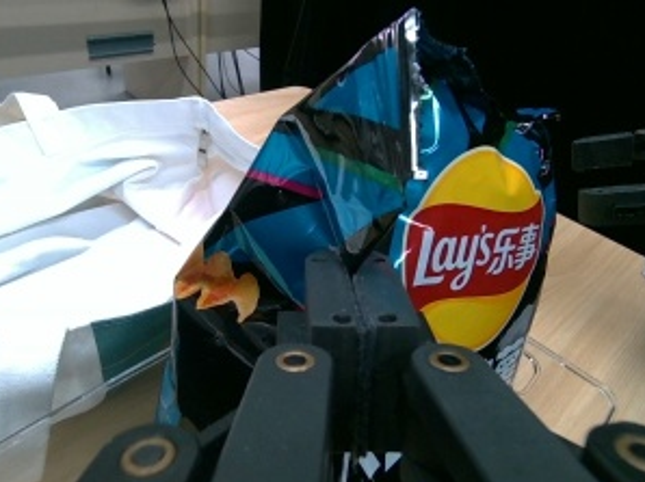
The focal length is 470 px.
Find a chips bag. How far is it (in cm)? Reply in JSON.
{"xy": [399, 171], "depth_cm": 11.2}
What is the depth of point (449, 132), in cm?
11.7
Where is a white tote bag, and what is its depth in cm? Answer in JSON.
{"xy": [24, 225], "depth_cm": 34.1}
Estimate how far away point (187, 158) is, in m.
0.40
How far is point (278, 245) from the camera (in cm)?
13.3
